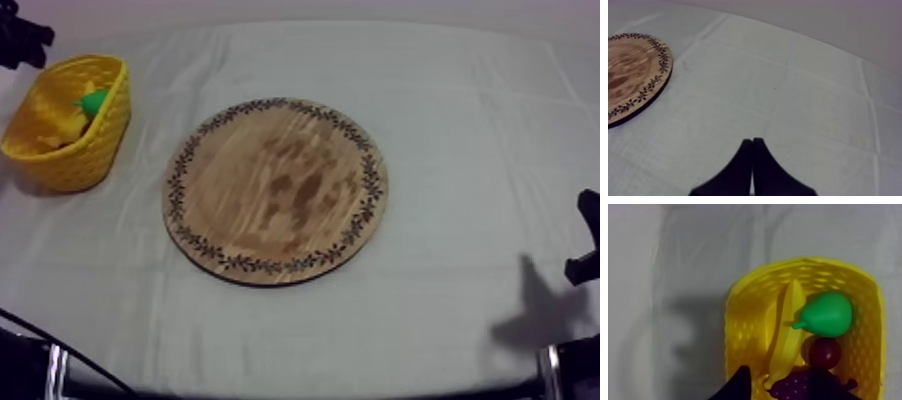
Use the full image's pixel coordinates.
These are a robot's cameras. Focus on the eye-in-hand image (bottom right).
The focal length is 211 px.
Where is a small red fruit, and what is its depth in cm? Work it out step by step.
Position in the image: (825, 353)
Opposite edges: (808, 354), (841, 354)
Size in pixels = 841 - 808 = 33 px
True size ≈ 4.7 cm
Depth = focal length × true size / size in pixels = 211 × 4.7 / 33 = 30.1 cm
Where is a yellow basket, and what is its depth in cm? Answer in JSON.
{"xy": [866, 309], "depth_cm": 25.5}
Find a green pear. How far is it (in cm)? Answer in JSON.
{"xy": [828, 314], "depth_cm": 27.0}
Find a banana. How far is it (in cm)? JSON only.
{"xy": [788, 328], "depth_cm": 30.0}
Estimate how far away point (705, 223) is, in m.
0.372
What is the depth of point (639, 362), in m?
0.333
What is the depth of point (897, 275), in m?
0.314
